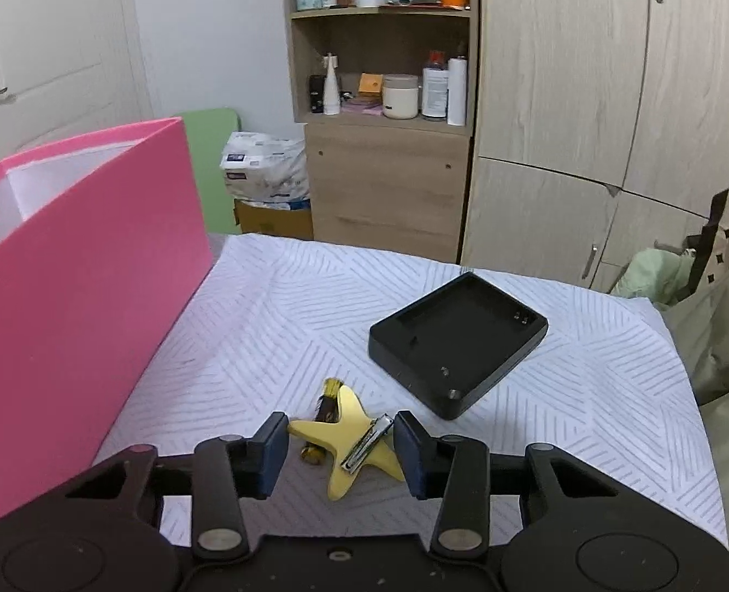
Input: Please tell me the depth of the spot at <140, 16> as seen from the camera.
[A] 1222 millimeters
[B] 2099 millimeters
Output: A
Input: depth check: the spot at <439, 37> vs the spot at <4, 328>, which is farther
[A] the spot at <4, 328>
[B] the spot at <439, 37>
Output: B
Input: What's the depth to the spot at <299, 157>?
[A] 2584 millimeters
[B] 1277 millimeters
Output: B
